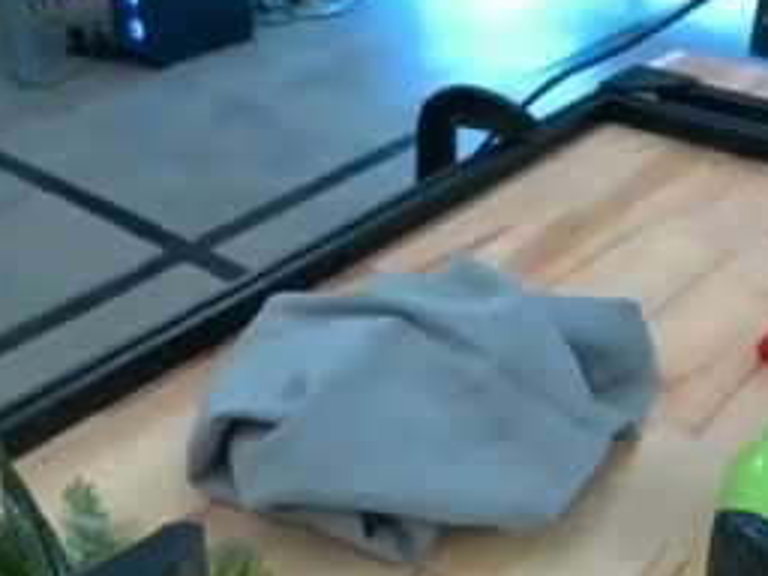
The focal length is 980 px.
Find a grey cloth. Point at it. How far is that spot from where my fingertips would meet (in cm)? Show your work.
Where the fingertips would meet: pixel (454, 561), depth ≈ 11.0 cm
Grey cloth: pixel (424, 400), depth ≈ 43.0 cm
Ahead = object depth - fingertip depth = 43.0 - 11.0 = 32.0 cm
Right of the fingertips ≈ 1.6 cm
Down from the fingertips ≈ -1.5 cm
Distance = √(ahead² + right² + down²) = √(32.0² + 1.6² + (-1.5)²) = 32.1 cm
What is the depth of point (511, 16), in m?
3.846
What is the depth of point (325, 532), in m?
0.435
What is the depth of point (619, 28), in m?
3.683
